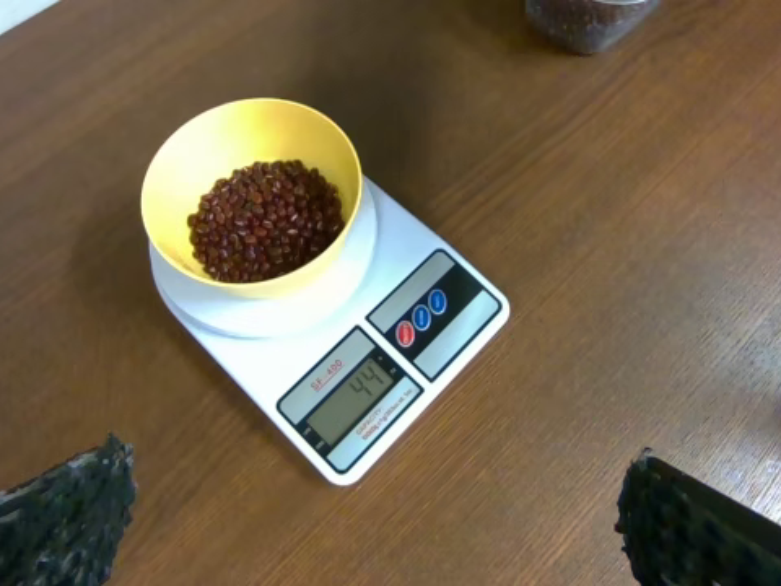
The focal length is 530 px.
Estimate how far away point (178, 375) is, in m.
0.33
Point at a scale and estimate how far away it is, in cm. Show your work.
Location: (342, 355)
Opposite edges: (236, 381), (405, 211)
Size in the image = sqrt((405 - 236)^2 + (381 - 211)^2) = 240 px
Actual size: about 15.0 cm
Depth = focal length * actual size / size in the image = 530 * 15.0 / 240 = 33.1 cm
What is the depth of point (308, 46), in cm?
44.3
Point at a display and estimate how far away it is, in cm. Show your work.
Location: (368, 383)
Opposite edges: (318, 434), (382, 369)
Size in the image = sqrt((382 - 318)^2 + (434 - 369)^2) = 91 px
Actual size: about 5.2 cm
Depth = focal length * actual size / size in the image = 530 * 5.2 / 91 = 30.3 cm
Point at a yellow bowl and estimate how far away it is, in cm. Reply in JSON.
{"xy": [262, 129], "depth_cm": 32.0}
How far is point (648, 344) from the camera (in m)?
0.33
